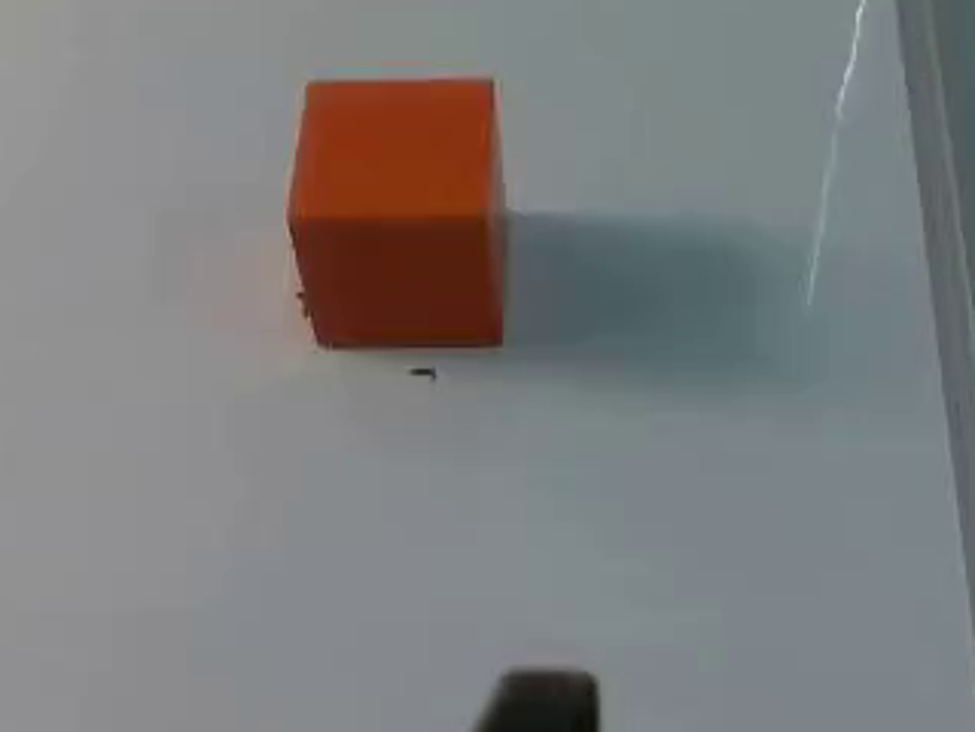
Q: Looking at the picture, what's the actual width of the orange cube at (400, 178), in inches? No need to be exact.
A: Approx. 2 in
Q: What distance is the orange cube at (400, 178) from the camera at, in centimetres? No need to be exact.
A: Approx. 45 cm
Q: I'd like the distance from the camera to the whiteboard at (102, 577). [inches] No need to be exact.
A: Approx. 17 in
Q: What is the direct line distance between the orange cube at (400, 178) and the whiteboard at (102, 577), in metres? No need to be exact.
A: Approx. 0.12 m
